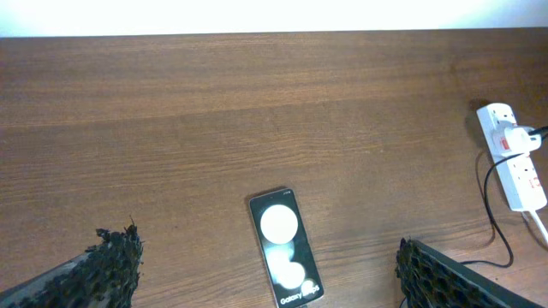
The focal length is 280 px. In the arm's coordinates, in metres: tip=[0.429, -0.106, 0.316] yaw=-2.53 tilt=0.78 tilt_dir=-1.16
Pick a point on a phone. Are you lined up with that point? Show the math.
Phone: pixel (295, 282)
Where the gripper would land if lowered straight down: (230, 243)
Error right in the image ≈ 0.097 m
Error up in the image ≈ -0.053 m
Image right, in the arm's axes = (cos(yaw), sin(yaw)) = (cos(-2.53), sin(-2.53)) = (-0.819, -0.574)
Image up, in the arm's axes = (-sin(yaw), cos(yaw)) = (0.574, -0.819)
Move = error right × image right + error up × image up = 0.097 × (-0.819, -0.574) + (-0.053) × (0.574, -0.819) = (-0.110, -0.012) m
New position = tip + move = (0.429, -0.106) + (-0.110, -0.012) = (0.319, -0.118) m
Distance to move = √((-0.110)² + (-0.012)²) = 0.111 m
Lined up (within 0.02 m)? 0.111 ≥ 0.02, so no
